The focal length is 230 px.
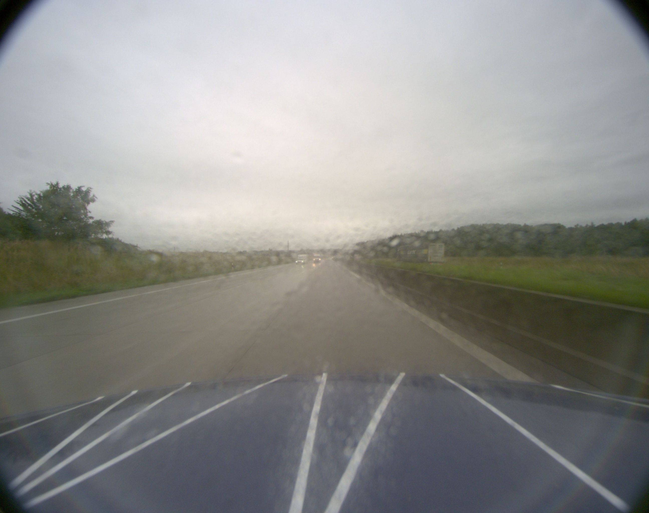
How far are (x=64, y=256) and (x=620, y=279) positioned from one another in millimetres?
39691

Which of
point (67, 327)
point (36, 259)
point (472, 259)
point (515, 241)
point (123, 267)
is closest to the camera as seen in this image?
point (67, 327)

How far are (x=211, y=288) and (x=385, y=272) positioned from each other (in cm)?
983

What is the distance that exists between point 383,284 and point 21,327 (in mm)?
12712

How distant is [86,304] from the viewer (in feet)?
30.6

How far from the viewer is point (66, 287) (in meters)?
13.3

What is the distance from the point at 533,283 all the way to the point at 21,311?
53.4 ft

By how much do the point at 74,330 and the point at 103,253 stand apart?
61.4 ft

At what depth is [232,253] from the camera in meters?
47.9

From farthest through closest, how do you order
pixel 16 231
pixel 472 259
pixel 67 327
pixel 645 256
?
pixel 472 259, pixel 16 231, pixel 645 256, pixel 67 327

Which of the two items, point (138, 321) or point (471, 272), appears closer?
point (138, 321)

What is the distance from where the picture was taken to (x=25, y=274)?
12.5 m

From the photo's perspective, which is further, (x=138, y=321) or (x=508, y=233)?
(x=508, y=233)

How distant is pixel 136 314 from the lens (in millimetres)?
7223

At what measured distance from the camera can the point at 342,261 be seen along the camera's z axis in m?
47.3

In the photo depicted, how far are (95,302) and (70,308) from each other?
1.29 m

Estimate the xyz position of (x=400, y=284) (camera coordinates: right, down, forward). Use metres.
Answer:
(3.09, 1.02, 9.34)

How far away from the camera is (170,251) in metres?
28.0

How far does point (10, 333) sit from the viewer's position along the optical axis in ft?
18.5

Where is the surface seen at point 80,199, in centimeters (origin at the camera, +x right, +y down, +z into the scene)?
(-3408, -825, 3169)

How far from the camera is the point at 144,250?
25.6 m

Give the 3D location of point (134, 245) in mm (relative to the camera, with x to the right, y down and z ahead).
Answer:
(-19333, -1418, 23023)
